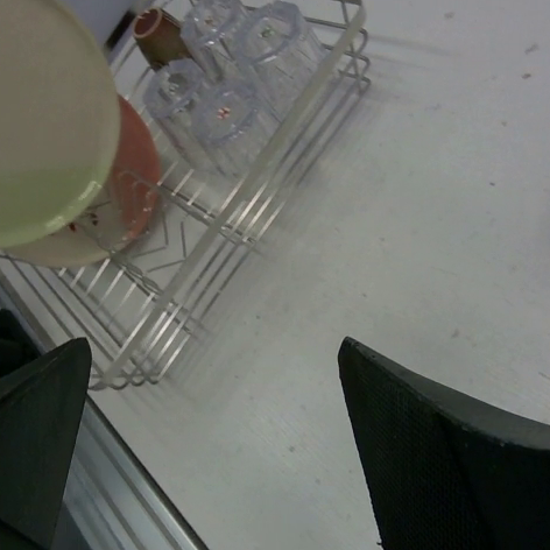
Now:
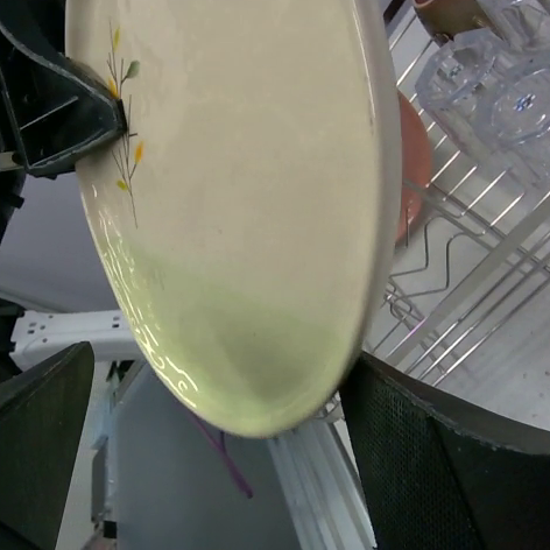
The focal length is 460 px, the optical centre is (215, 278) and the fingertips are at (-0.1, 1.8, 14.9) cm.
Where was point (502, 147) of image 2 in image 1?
[212, 144]
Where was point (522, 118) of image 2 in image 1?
[222, 124]
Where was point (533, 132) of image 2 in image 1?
[231, 133]
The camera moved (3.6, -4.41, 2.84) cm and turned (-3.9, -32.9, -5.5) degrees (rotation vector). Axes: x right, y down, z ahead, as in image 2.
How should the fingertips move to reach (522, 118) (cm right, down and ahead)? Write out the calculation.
Match in image 1: (222, 124)
Lens distortion: small
Corrected for the turn = (222, 124) rotated by (3.9, 32.9, 5.5) degrees = (550, 66)
Disparity in y = 66 - 118 = -52 px
Pixels from centre = 66 - 278 = -212 px
Depth = (focal length × move down - pixels from centre × move ahead) / disparity = (460 × (-4.41) - (-212) × 2.84) / (-52) = (-2028.6 - (-602.08)) / (-52) = -1426.52 / (-52) = 27.4 cm
Right of the camera ≈ 18.6 cm
Down from the camera ≈ -9.8 cm
From the fingertips = (right, down, depth) - fingertips = (18.6, -9.8, 27.4) - (-0.1, 1.8, 14.9) = (18.7, -11.6, 12.5) cm
Would closing now pinch that exact spot? no
